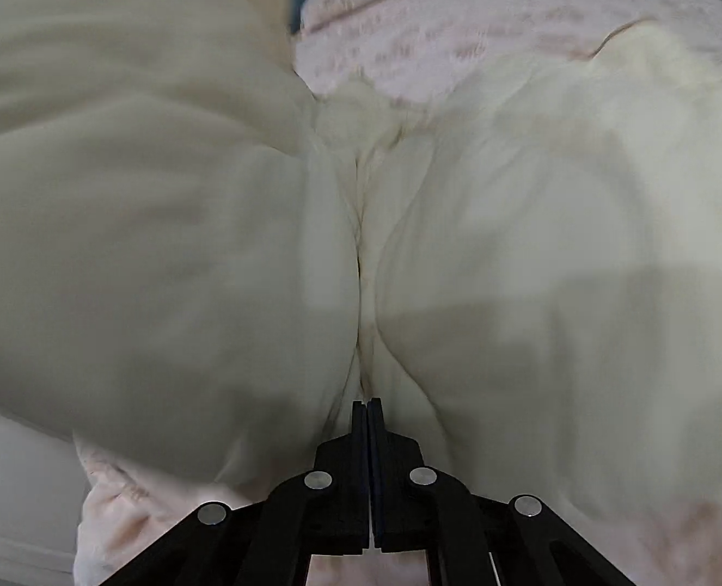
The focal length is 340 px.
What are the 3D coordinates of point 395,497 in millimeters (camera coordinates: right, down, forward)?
(8, 46, 67)

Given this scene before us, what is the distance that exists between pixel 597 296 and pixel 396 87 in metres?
0.359

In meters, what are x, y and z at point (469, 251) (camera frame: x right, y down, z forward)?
(0.048, -0.019, 0.144)

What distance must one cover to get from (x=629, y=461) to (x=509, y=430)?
2.17 inches

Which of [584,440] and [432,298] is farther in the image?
[432,298]

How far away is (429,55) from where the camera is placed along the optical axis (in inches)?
15.04

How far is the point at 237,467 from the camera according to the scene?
10.6 centimetres

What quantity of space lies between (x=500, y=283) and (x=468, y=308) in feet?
0.058

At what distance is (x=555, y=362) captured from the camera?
4.45 inches

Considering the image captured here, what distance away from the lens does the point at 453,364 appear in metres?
0.124

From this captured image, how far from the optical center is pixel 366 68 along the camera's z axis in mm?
466

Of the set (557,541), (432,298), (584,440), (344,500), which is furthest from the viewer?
(432,298)

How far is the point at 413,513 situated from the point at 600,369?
0.317 feet

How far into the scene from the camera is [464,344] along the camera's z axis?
0.126 meters

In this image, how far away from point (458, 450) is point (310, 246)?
10.7cm

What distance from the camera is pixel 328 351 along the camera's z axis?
0.440 ft

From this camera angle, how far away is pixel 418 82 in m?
0.344

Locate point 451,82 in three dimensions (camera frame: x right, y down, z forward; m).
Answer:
(0.098, -0.234, 0.310)

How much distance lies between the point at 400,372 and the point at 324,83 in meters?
0.575

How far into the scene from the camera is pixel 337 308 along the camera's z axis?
14.3 centimetres

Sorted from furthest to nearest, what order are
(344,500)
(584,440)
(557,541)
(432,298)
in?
(432,298)
(584,440)
(344,500)
(557,541)

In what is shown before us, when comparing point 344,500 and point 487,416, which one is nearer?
point 344,500

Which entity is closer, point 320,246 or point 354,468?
point 354,468
